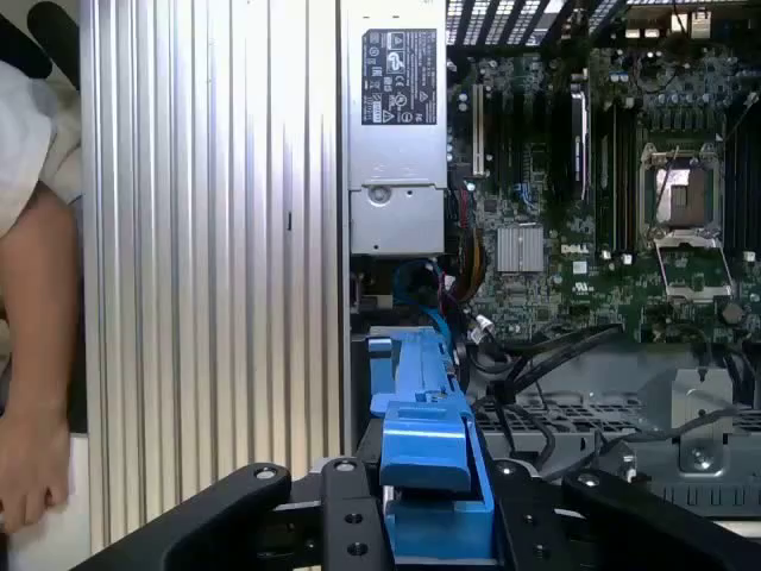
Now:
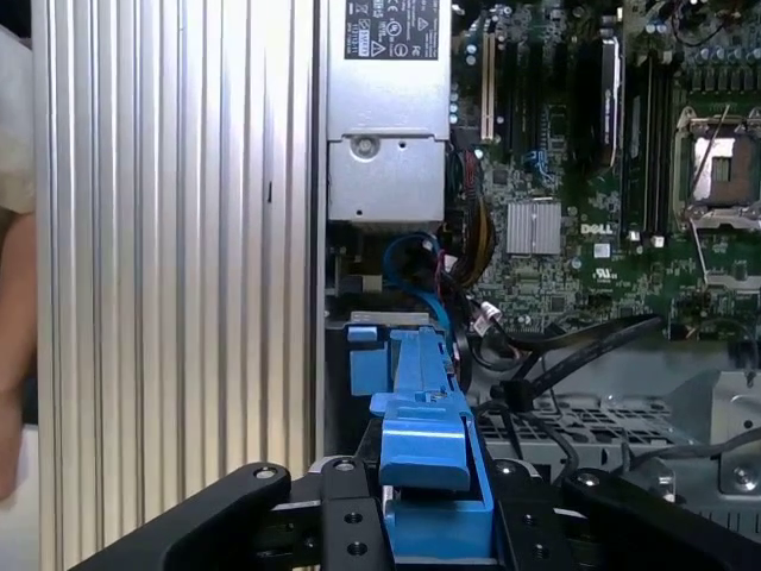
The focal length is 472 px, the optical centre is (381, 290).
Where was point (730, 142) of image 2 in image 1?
[686, 172]
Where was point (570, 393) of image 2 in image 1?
[556, 391]
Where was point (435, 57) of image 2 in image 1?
[434, 122]
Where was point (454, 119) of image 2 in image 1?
[450, 157]
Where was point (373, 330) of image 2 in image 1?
[389, 341]
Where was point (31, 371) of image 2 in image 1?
[72, 383]
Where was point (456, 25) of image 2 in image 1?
[450, 82]
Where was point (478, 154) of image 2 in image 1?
[471, 187]
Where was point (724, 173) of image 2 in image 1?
[682, 198]
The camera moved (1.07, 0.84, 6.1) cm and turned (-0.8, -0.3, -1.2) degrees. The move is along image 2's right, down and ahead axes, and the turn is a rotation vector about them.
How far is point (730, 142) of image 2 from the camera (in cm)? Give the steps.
In image 1: (686, 172)
Lens distortion: small
Corrected for the turn = (686, 172) rotated by (0.8, 0.3, 1.2) degrees = (693, 171)
Disparity in x = 693 − 730 = -37 px
Pixels from centre = 693 − 381 = 312 px
Depth = (focal length × move right − pixels from centre × move ahead) / disparity = (472 × 1.07 − 312 × 6.1) / (-37) = (505.04 − 1903.2) / (-37) = -1398.16 / (-37) = 37.8 cm
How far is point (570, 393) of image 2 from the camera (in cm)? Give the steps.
In image 1: (556, 391)
Lens distortion: small
Corrected for the turn = (556, 391) rotated by (0.8, 0.3, 1.2) degrees = (556, 388)
Disparity in x = 556 − 570 = -14 px
Pixels from centre = 556 − 381 = 175 px
Depth = (focal length × move right − pixels from centre × move ahead) / disparity = (472 × 1.07 − 175 × 6.1) / (-14) = (505.04 − 1067.5) / (-14) = -562.46 / (-14) = 40.2 cm
